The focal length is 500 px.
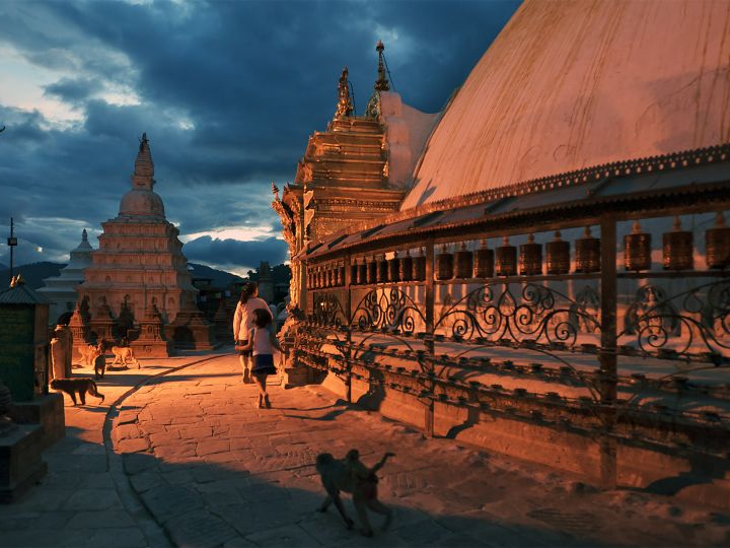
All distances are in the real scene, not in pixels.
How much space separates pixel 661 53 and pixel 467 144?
429 cm

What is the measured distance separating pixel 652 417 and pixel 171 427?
557 centimetres

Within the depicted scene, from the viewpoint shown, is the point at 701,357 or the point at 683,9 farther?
the point at 683,9

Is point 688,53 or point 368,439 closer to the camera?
point 368,439

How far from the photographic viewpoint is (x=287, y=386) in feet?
31.3

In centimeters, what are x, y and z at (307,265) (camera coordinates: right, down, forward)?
(-132, -20, 1135)

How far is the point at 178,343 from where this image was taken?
20.8m

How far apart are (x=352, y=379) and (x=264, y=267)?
107ft

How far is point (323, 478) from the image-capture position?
148 inches

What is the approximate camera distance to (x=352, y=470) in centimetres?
356

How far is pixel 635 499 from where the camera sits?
13.7ft

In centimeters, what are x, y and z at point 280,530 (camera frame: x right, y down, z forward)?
(-63, 189, 368)

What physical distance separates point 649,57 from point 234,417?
8203mm

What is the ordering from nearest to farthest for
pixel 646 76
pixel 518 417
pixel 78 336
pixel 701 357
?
pixel 701 357
pixel 518 417
pixel 646 76
pixel 78 336

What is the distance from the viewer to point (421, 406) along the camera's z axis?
6530mm

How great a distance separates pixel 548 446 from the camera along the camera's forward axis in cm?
509

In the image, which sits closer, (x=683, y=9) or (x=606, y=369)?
(x=606, y=369)

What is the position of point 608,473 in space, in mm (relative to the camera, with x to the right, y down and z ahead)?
(2074, 1704, 4452)

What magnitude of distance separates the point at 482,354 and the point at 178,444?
4233mm

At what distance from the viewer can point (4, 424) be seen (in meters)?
4.51

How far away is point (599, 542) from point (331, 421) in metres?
3.97

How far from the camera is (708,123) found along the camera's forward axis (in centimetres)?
679

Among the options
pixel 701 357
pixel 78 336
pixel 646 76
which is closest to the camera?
pixel 701 357
